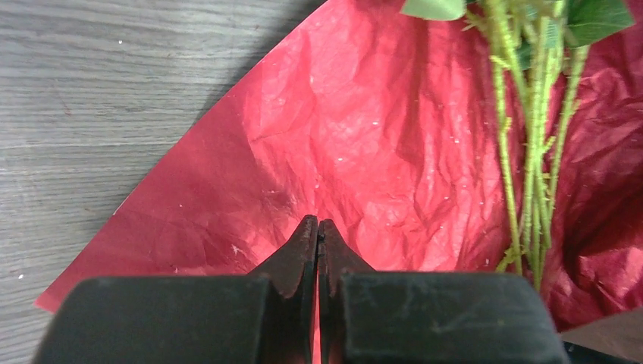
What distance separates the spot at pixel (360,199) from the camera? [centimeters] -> ~19.8 cm
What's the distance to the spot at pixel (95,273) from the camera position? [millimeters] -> ~131 mm
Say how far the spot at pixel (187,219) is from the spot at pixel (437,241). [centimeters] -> ~17.9 cm
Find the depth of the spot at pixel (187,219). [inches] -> ~5.8 in
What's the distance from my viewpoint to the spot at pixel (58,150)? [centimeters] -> ~12.4 cm
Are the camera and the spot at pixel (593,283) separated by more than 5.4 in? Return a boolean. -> true
